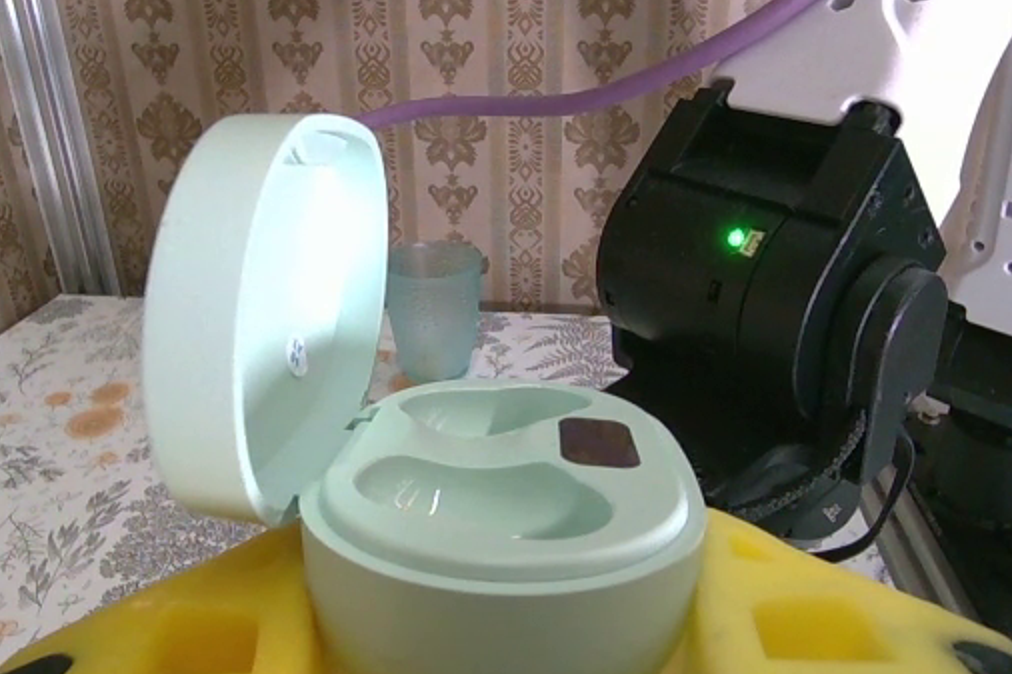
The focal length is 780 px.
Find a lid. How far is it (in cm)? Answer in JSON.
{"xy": [269, 267], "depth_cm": 9.1}
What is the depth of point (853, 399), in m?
0.184
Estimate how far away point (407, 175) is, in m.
0.758
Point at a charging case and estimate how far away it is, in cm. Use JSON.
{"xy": [503, 531], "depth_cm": 7.8}
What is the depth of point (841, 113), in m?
0.194
